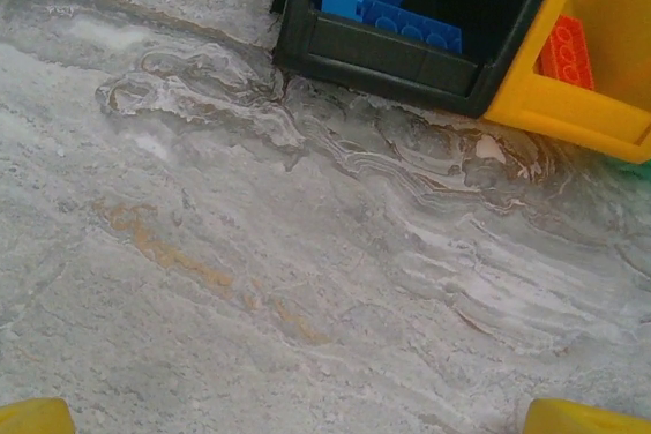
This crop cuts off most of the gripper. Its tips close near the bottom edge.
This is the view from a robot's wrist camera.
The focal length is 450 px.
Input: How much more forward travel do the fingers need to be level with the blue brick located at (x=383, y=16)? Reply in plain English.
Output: Around 0.214 metres forward.
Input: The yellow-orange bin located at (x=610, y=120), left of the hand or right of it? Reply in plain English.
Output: The yellow-orange bin? right.
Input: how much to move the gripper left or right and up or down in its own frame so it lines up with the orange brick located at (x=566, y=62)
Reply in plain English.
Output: Shift 0.180 metres right and 0.058 metres up.
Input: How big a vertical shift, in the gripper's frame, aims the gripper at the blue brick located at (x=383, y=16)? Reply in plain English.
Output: 0.083 metres up relative to the gripper axis.
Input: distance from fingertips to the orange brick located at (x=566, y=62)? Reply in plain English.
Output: Distance is 0.320 metres.
